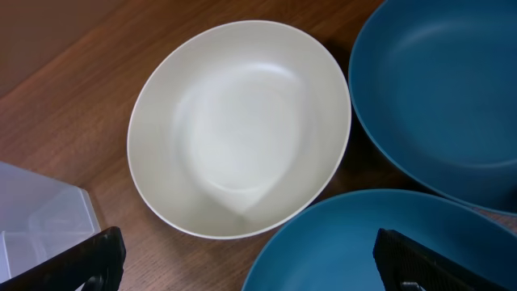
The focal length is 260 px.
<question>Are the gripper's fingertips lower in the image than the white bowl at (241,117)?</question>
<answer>yes</answer>
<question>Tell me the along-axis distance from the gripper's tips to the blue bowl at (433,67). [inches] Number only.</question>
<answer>7.1</answer>
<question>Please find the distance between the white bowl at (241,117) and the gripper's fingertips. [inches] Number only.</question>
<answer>7.6</answer>
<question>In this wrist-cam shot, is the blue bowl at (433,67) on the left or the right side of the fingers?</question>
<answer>right</answer>
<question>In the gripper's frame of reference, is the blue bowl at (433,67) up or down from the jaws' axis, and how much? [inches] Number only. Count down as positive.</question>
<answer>-1.4</answer>
